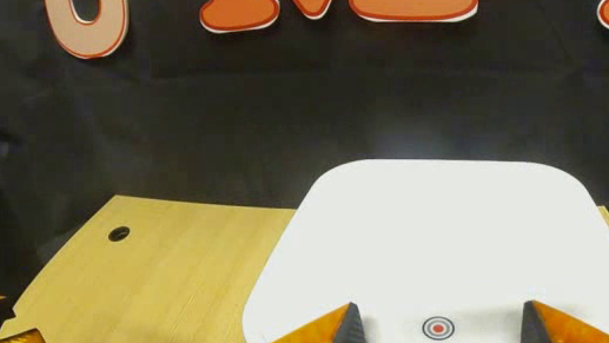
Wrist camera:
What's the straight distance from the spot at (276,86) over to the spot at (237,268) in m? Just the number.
0.324

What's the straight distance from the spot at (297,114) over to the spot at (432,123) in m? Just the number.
0.167

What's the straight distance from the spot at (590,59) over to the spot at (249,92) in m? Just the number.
0.406

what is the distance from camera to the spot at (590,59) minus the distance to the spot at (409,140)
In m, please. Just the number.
-0.144

